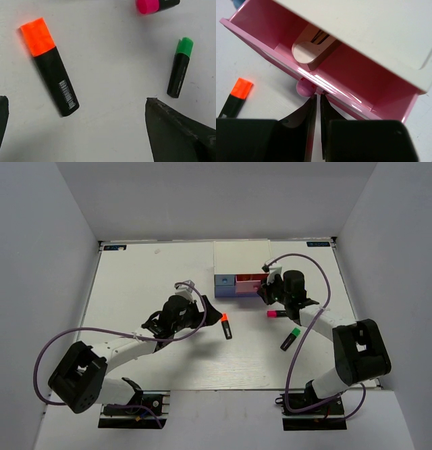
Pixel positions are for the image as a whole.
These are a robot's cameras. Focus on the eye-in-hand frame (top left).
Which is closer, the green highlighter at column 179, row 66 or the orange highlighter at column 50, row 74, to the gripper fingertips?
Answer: the orange highlighter
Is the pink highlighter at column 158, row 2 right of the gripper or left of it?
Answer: right
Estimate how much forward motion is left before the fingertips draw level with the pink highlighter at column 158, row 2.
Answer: 9.2 in
